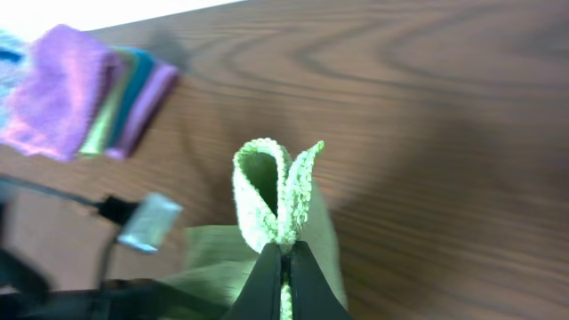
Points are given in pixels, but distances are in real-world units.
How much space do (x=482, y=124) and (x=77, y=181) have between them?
515 millimetres

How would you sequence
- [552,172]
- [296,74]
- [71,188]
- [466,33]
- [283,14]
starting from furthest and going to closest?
[71,188] > [283,14] > [296,74] > [466,33] > [552,172]

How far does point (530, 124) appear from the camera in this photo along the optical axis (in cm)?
19.8

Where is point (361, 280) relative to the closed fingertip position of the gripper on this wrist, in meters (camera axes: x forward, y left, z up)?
(0.119, -0.059, -0.056)

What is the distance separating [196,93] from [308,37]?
6.37 inches

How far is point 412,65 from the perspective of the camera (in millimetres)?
254

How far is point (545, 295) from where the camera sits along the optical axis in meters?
0.167

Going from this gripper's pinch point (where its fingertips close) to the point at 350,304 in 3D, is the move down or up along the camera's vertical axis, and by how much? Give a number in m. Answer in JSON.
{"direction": "down", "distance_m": 0.072}

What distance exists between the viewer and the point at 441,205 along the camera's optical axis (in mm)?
206

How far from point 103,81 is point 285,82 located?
0.221 m

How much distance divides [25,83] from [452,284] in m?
0.504

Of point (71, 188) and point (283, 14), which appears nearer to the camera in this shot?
point (283, 14)

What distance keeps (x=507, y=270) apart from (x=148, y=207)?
9.57 inches

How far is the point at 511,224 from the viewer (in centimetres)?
18.4

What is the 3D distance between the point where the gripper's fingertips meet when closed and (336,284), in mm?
140

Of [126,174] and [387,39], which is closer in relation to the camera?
[387,39]

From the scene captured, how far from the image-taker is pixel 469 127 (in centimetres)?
21.5

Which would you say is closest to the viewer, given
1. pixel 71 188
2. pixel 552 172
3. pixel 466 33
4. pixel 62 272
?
pixel 552 172

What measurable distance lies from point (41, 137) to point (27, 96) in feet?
0.184

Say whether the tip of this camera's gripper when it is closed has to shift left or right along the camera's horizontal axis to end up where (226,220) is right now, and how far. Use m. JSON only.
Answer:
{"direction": "left", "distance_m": 0.055}

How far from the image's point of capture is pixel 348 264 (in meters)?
0.221

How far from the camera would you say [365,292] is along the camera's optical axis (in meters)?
0.209

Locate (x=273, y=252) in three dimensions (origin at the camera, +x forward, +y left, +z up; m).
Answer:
(0.084, 0.002, -0.027)

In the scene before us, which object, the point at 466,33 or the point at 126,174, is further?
the point at 126,174

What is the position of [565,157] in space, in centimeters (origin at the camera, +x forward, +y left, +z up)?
(18.3, -18.2, 0.1)

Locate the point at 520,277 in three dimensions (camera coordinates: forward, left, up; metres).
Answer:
(0.174, -0.145, -0.073)

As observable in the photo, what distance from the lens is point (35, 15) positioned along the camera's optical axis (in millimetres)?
631
